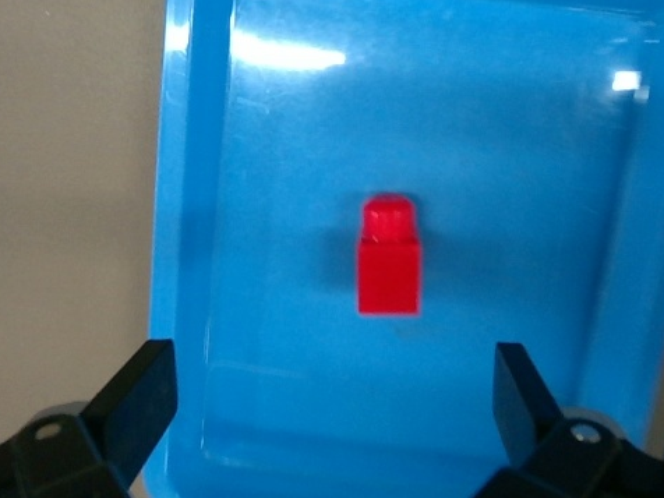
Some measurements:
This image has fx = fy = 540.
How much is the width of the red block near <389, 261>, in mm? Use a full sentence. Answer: To fit around the red block near <389, 261>, the fingers should spread 31 millimetres.
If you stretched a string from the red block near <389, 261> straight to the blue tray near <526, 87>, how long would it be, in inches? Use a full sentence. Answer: The real-world distance between the red block near <389, 261> and the blue tray near <526, 87> is approximately 4.5 inches.
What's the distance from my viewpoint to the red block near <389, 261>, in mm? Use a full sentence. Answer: The red block near <389, 261> has a depth from the camera of 267 millimetres.
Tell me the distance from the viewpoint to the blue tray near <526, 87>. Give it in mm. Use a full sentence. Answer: Along the camera's viewing axis, the blue tray near <526, 87> is 279 millimetres out.
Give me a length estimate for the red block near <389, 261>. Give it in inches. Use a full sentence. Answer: The real-world length of the red block near <389, 261> comes to approximately 2.4 inches.
